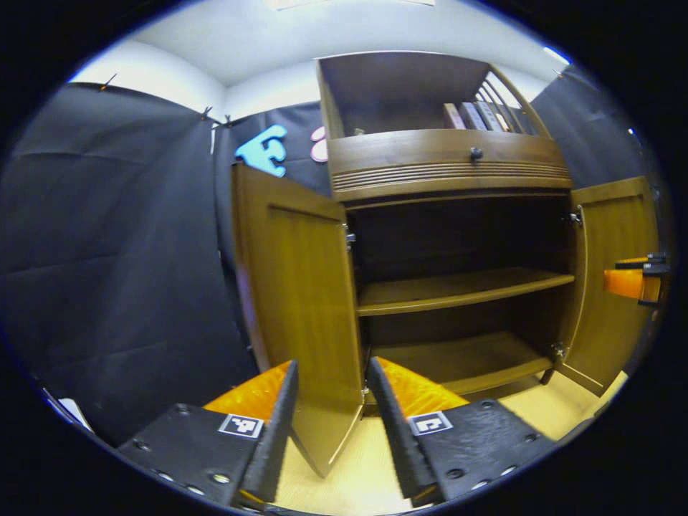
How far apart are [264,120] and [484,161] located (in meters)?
0.964

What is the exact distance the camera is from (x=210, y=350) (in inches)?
26.18

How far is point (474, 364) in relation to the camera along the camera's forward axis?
54.3 centimetres

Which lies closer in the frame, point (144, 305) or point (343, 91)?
point (144, 305)

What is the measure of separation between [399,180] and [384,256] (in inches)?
15.89

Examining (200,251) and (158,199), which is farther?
(200,251)

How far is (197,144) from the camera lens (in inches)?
26.52

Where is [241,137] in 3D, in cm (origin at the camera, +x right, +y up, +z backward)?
(-46.8, 63.5, -84.3)

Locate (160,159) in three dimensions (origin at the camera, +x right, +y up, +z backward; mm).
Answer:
(-619, 386, -522)

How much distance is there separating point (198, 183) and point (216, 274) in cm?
40.3

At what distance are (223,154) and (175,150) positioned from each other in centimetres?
26.6

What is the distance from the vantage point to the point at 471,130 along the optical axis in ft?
1.116

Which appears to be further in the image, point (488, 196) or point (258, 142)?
point (258, 142)

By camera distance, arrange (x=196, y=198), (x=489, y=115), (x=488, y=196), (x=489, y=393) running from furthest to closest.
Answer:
(x=196, y=198) > (x=489, y=115) > (x=489, y=393) > (x=488, y=196)

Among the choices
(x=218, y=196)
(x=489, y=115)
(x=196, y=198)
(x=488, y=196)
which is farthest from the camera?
(x=218, y=196)

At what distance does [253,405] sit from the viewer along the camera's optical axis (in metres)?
0.076

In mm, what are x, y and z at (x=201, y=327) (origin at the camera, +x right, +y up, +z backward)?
(-497, -273, -654)

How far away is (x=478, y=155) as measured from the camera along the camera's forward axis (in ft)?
1.102

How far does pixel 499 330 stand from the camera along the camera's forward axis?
72.0 cm

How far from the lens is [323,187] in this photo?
0.836m

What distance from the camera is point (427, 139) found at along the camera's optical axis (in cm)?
35.9

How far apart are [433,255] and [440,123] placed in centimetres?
58.6

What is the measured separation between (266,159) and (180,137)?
1.290ft
